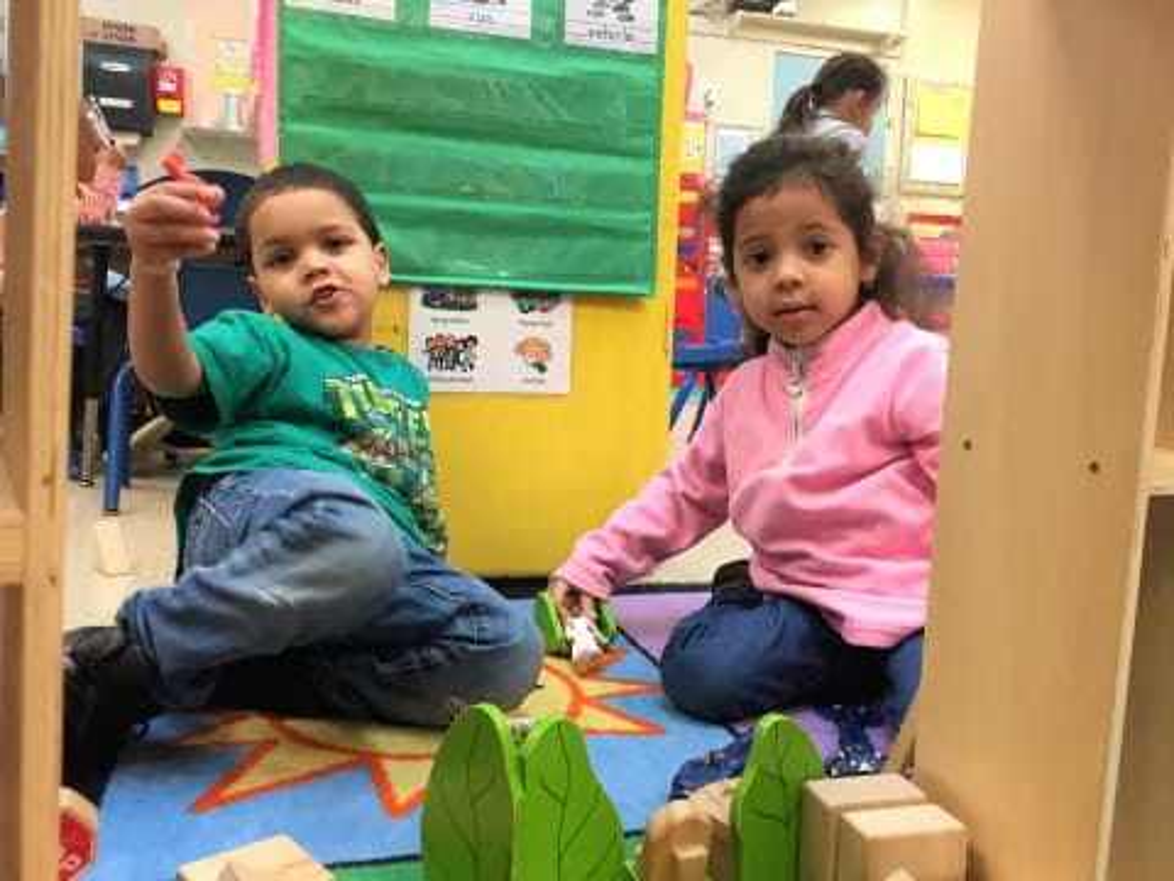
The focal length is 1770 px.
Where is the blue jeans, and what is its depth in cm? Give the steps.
Pixel: (324, 613)
Endpoints: (128, 598), (539, 657)
Size in the image = √((539 − 128)² + (657 − 598)²) = 415 px
Actual size ≈ 41.5 cm
Distance from the camera = focal length × actual size ÷ size in the image = 1770 × 41.5 ÷ 415 = 177.0 cm
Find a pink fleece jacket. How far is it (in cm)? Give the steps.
Pixel: (805, 480)
Endpoints: (590, 593), (942, 402)
Size in the image = √((942 − 590)² + (593 − 402)²) = 400 px
Actual size ≈ 44.0 cm
Distance from the camera = focal length × actual size ÷ size in the image = 1770 × 44.0 ÷ 400 = 194.7 cm
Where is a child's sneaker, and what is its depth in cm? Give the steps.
Pixel: (101, 703)
Endpoints: (86, 796), (111, 627)
Size in the image = √((111 − 86)² + (796 − 627)²) = 171 px
Actual size ≈ 16.2 cm
Distance from the camera = focal length × actual size ÷ size in the image = 1770 × 16.2 ÷ 171 = 167.7 cm
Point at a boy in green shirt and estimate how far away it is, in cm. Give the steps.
Pixel: (289, 498)
Endpoints: (265, 179), (309, 713)
Size in the image = √((309 − 265)² + (713 − 179)²) = 536 px
Actual size ≈ 55.0 cm
Distance from the camera = focal length × actual size ÷ size in the image = 1770 × 55.0 ÷ 536 = 181.6 cm
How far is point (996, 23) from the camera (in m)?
1.370
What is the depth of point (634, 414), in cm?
245.9
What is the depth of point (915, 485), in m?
1.912
